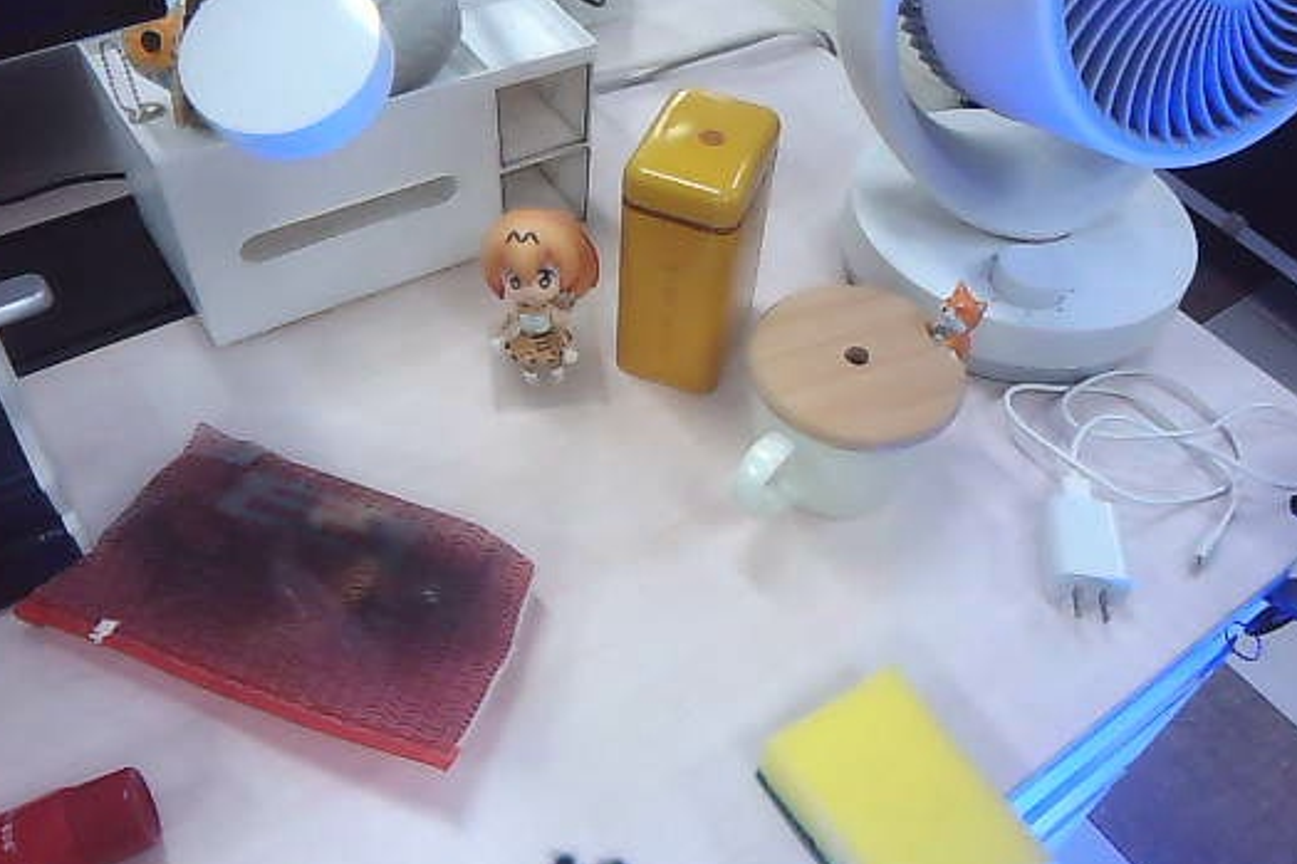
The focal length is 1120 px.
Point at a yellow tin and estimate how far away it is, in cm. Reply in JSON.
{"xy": [696, 179], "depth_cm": 52.4}
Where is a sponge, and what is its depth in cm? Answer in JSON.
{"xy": [929, 852], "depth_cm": 43.1}
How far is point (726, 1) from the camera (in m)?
0.896
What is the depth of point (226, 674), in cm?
46.4
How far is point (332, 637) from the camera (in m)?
0.475
